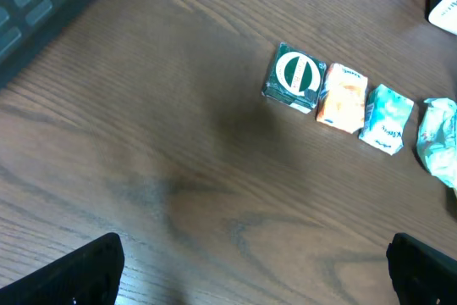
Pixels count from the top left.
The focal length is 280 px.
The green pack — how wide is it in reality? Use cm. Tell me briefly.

About 6.2 centimeters across.

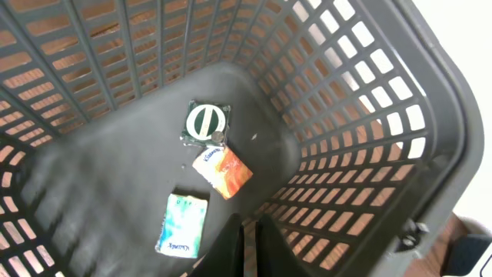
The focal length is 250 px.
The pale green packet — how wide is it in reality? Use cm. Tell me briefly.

About 5.0 centimeters across.

